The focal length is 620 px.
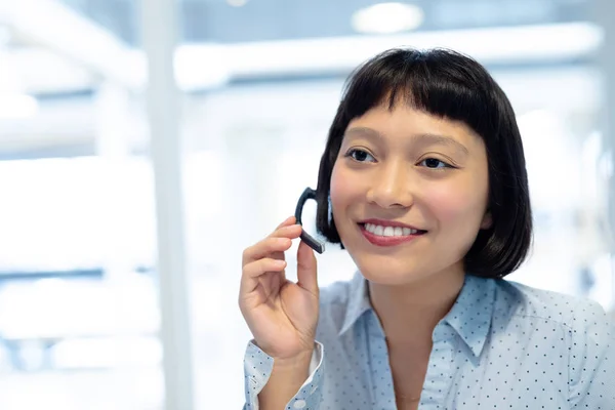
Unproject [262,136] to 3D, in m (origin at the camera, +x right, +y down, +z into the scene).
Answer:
(-0.19, -0.28, 2.61)

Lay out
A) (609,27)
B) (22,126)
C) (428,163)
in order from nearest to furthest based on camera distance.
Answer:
(428,163), (609,27), (22,126)

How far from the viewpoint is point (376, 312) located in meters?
1.20

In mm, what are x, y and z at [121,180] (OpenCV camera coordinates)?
(-701, -91, 2354)

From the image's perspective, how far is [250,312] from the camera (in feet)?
3.60

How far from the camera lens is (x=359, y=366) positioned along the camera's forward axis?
1174mm

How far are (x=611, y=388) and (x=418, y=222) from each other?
1.37 ft

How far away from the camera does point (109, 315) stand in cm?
234

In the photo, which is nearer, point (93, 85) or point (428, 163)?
point (428, 163)

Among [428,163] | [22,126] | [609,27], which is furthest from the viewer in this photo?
[22,126]

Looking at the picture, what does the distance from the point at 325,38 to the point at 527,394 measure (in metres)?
1.51

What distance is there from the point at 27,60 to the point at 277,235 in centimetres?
190

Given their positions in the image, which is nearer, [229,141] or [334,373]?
[334,373]

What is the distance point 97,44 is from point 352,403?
1769 mm

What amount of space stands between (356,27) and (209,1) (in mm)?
519

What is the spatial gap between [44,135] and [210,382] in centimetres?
121

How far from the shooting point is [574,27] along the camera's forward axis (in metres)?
2.07

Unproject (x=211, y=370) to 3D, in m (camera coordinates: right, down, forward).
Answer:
(-0.37, 0.65, 2.44)

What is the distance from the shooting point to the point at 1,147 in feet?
7.86

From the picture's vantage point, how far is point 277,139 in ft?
8.51

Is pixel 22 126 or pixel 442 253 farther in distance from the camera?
pixel 22 126

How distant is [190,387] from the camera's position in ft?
6.54

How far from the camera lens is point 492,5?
2.11 meters
